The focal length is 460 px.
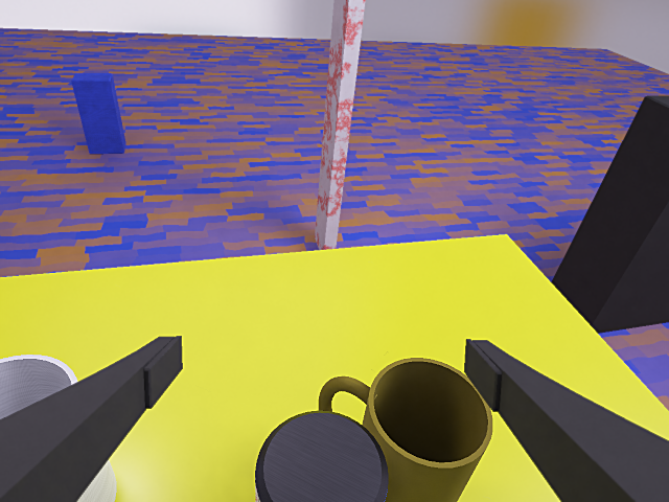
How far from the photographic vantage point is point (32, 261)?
1.60m

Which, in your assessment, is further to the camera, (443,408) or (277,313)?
(277,313)

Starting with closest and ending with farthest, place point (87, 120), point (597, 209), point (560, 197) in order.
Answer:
point (597, 209)
point (87, 120)
point (560, 197)

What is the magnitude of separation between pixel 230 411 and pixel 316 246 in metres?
1.45

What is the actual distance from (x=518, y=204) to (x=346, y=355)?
2027mm

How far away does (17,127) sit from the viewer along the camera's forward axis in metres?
2.39

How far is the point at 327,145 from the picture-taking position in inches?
60.76

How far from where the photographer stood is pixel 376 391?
0.966 ft

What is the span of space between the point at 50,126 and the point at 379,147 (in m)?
1.76

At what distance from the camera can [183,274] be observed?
50.6 cm

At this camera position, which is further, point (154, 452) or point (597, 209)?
point (597, 209)

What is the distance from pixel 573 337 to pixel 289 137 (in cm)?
229.1

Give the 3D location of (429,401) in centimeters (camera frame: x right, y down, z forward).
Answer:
(6.6, 10.5, 32.3)

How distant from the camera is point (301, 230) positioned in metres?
1.89

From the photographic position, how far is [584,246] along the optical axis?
1527mm

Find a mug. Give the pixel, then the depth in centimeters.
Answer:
(421, 426), 34.1 centimeters

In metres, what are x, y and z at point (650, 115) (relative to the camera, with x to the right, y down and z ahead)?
(0.867, -0.371, 1.265)

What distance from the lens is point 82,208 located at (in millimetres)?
1873
